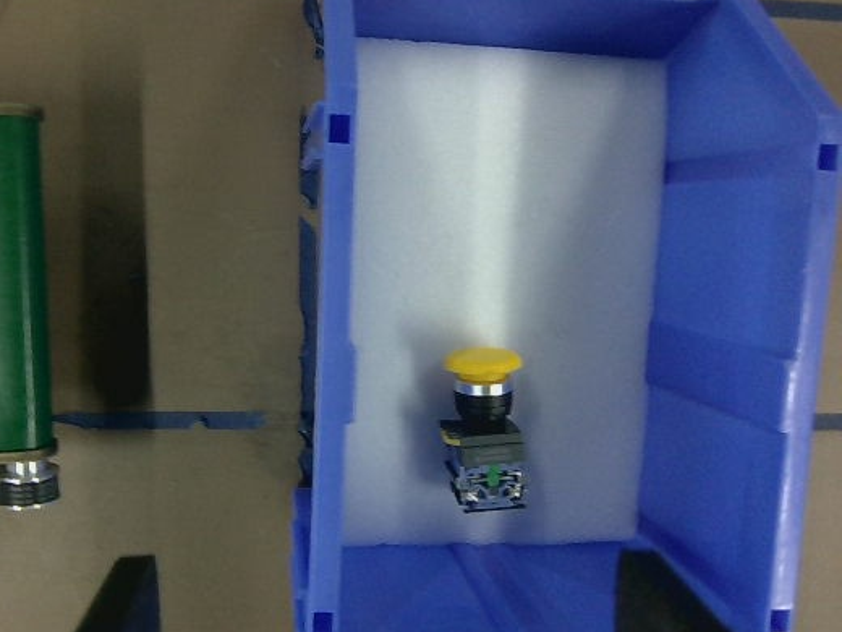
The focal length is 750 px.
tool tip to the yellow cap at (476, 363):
21.5 centimeters
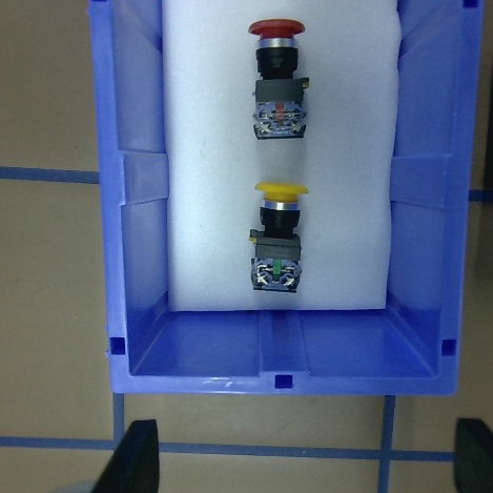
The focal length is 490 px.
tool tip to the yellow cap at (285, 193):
21.0 centimeters
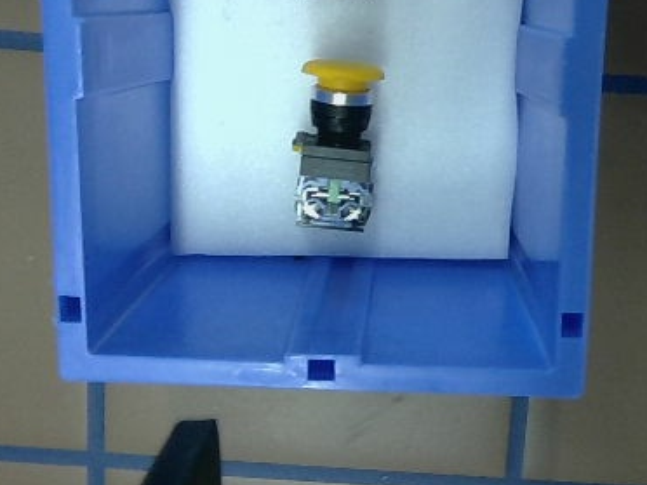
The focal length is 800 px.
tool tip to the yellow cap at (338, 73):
25.6 centimeters
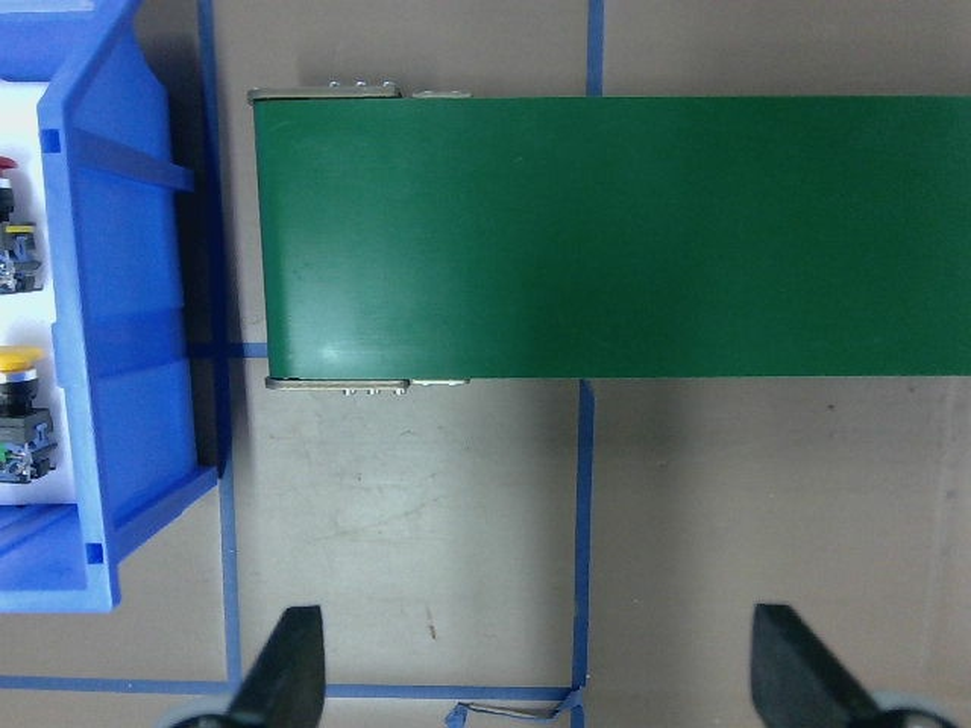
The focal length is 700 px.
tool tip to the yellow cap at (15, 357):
41.1 centimeters
